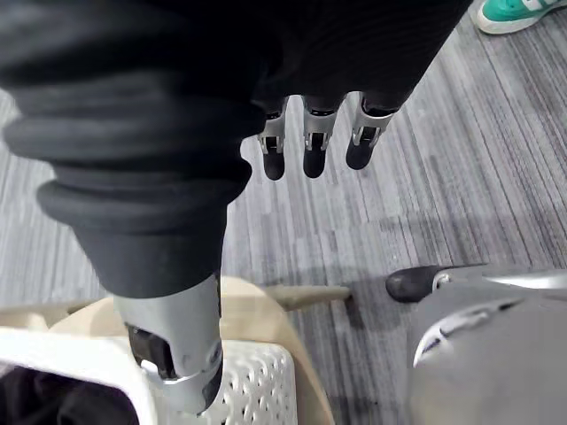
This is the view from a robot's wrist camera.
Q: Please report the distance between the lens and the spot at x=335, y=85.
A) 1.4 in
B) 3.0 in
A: B)
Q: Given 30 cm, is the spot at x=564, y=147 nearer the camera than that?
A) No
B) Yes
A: A)
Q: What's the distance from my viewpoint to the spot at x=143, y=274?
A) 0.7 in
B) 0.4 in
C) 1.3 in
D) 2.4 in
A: D)
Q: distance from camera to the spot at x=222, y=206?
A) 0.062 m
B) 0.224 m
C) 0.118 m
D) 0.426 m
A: A)
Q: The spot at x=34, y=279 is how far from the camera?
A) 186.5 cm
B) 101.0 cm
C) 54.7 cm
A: B)
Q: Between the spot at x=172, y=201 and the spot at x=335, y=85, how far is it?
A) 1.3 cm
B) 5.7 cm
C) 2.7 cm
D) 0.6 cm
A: B)
